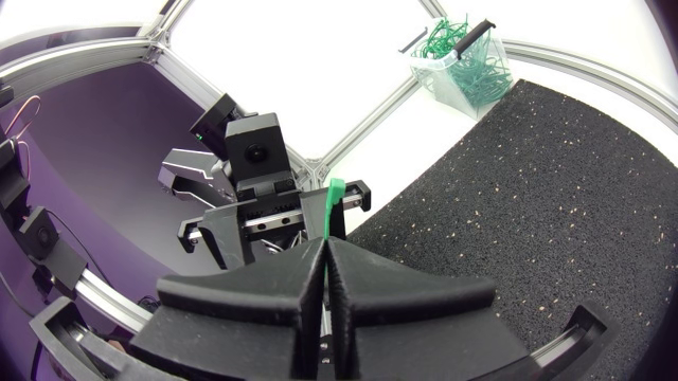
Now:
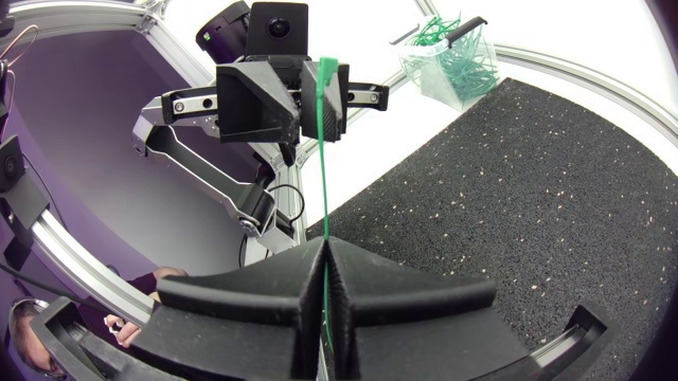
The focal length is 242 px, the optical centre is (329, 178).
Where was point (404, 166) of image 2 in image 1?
[421, 182]
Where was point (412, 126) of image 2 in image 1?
[429, 137]
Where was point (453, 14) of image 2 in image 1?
[461, 16]
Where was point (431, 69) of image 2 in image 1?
[443, 78]
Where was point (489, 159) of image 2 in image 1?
[505, 173]
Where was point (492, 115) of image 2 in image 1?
[506, 124]
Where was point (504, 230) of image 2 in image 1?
[517, 250]
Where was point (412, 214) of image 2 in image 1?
[430, 233]
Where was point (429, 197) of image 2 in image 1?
[446, 215]
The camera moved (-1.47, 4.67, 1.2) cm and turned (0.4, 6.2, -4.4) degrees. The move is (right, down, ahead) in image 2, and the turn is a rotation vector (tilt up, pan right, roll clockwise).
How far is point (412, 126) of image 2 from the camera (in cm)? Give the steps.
Same point in image 1: (429, 137)
Lens distortion: too large to triangulate
Depth by eye ~ 54.6 cm
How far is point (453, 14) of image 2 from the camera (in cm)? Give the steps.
Same point in image 1: (461, 16)
Lens distortion: too large to triangulate
Depth by eye ~ 41.2 cm
